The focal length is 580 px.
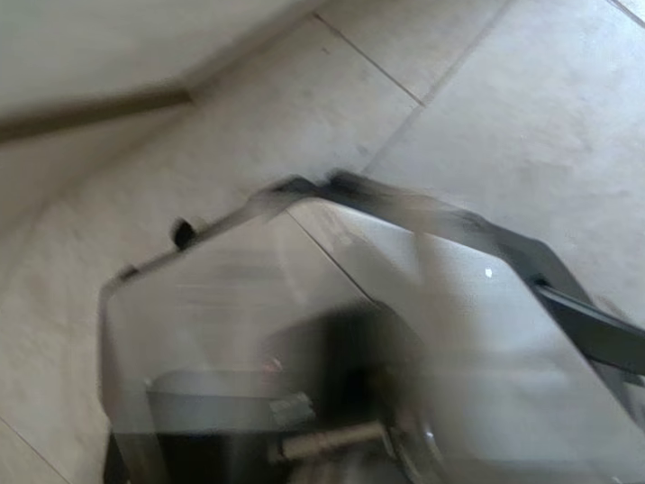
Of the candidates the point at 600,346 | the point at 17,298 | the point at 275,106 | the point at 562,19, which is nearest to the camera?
the point at 600,346

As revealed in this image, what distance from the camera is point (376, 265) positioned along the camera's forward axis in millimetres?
427

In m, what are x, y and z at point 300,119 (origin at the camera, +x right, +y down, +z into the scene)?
(-0.026, -0.140, 0.667)

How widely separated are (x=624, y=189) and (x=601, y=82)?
0.356 feet

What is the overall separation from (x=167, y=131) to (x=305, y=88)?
196 millimetres

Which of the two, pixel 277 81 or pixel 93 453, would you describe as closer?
pixel 277 81

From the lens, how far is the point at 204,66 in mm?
456

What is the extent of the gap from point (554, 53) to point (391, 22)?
16.2 centimetres

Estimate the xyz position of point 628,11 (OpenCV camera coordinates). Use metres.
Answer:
(0.275, -0.208, 0.536)

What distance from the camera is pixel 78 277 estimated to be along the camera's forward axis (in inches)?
33.80

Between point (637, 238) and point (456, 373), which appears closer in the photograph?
point (456, 373)

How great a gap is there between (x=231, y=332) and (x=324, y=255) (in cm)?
11.3

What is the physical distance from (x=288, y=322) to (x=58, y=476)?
0.836 meters

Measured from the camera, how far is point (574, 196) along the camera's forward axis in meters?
0.605

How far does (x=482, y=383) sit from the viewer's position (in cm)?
42.7

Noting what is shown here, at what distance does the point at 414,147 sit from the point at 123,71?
0.358 meters

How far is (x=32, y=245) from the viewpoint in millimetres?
867

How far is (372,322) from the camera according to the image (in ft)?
1.445

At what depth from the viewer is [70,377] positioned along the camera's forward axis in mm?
945

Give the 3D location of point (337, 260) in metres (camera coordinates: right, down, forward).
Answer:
(0.010, 0.014, 0.433)

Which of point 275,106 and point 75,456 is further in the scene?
point 75,456

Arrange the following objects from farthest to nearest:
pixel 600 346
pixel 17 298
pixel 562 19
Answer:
pixel 17 298
pixel 562 19
pixel 600 346

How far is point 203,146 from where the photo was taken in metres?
0.717
